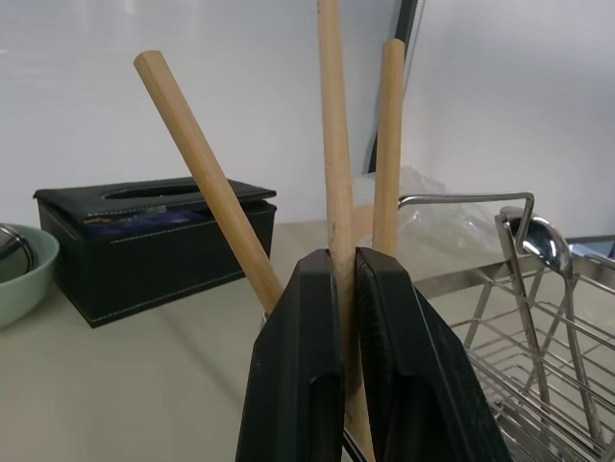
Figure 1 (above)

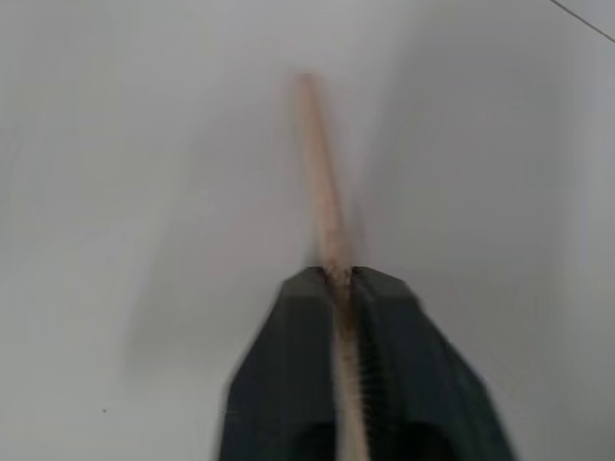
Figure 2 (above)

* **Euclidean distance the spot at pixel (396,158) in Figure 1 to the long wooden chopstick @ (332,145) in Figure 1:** 2.4 cm
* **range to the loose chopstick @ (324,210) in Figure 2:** 10.4 cm
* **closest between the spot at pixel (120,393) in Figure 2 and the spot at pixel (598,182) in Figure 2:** the spot at pixel (120,393) in Figure 2
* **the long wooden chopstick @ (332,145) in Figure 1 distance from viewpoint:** 10.3 cm
